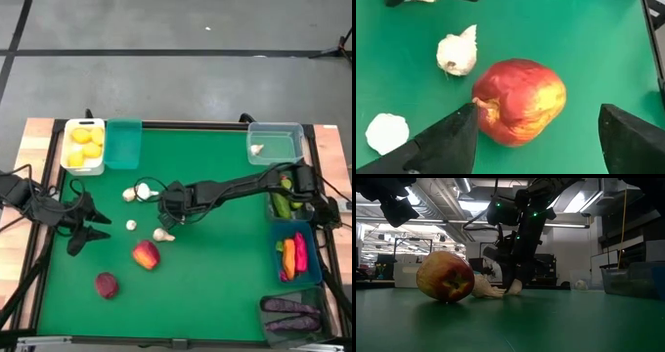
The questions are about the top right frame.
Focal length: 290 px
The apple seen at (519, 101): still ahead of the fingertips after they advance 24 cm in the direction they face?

no

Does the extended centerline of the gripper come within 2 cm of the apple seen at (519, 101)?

no

